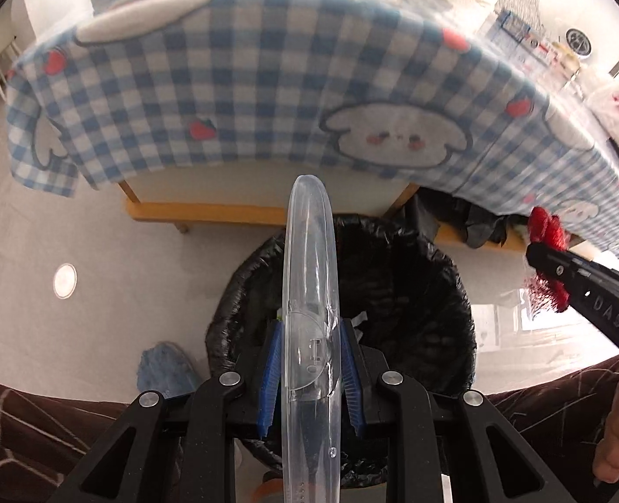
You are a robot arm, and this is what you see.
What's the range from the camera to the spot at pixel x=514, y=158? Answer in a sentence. The spot at pixel x=514, y=158 lies at roughly 185 mm from the camera.
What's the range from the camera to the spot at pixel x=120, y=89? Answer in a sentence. The spot at pixel x=120, y=89 lies at roughly 129 mm from the camera.
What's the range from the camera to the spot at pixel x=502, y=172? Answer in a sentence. The spot at pixel x=502, y=172 lies at roughly 208 mm from the camera.
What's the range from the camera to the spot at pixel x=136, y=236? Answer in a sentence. The spot at pixel x=136, y=236 lies at roughly 495 mm from the camera.
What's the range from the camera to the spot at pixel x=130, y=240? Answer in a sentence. The spot at pixel x=130, y=240 lies at roughly 490 mm from the camera.
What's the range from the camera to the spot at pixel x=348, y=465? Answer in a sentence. The spot at pixel x=348, y=465 lies at roughly 198 mm from the camera.
